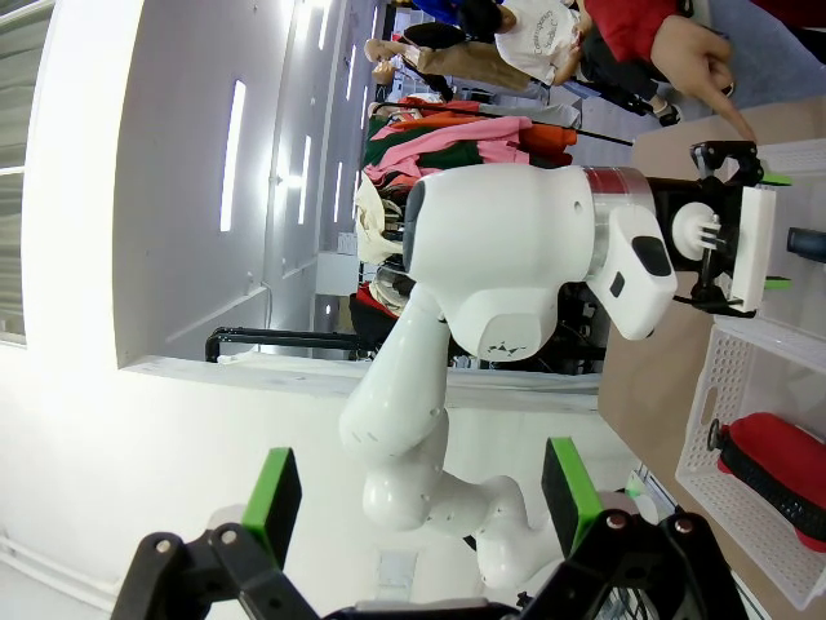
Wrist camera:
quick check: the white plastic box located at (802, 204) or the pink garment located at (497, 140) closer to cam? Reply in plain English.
Closer: the white plastic box
